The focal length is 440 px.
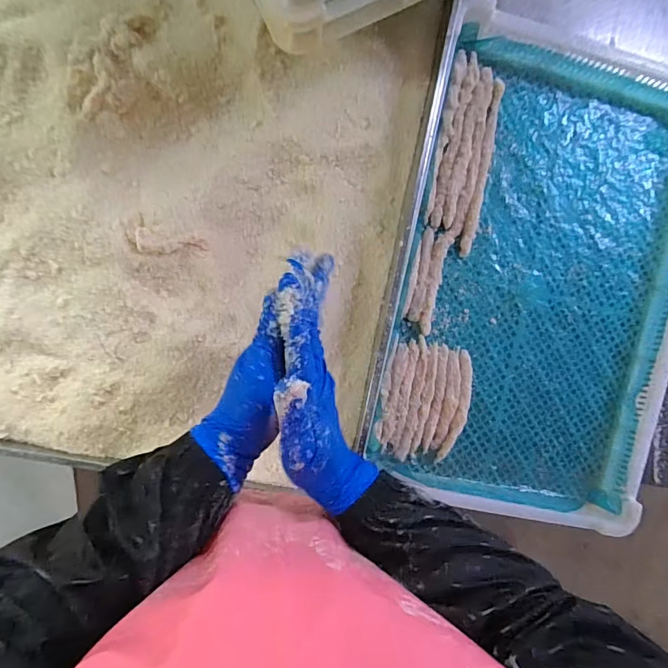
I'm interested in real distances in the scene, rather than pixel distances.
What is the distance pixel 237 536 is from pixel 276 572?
50 millimetres

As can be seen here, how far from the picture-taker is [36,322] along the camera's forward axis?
518 millimetres

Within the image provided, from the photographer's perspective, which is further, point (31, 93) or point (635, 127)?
point (635, 127)

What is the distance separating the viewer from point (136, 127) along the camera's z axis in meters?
0.545

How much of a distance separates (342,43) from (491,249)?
12.16 inches

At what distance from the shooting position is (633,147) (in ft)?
2.008

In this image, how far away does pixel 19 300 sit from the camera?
521 millimetres

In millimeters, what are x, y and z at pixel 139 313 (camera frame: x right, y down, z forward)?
(-224, -19, 520)

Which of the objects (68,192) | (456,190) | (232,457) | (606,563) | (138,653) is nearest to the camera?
(138,653)

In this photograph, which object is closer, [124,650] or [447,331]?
[124,650]

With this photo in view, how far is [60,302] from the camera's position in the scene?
521 mm

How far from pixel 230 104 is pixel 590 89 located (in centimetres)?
46.9

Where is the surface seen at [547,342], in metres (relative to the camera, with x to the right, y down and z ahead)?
(0.296, 0.015, 0.598)

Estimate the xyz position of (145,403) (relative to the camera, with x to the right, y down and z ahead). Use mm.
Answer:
(-220, 85, 514)

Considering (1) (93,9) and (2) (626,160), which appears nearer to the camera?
(1) (93,9)

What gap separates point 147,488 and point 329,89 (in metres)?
0.492

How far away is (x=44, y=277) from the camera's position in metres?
0.526

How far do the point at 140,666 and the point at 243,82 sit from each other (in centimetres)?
59.7

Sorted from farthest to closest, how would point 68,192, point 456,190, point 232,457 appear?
1. point 456,190
2. point 68,192
3. point 232,457

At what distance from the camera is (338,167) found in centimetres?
55.8

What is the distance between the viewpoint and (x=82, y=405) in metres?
0.500

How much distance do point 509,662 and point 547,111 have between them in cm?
63.3

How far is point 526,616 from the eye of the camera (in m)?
0.306
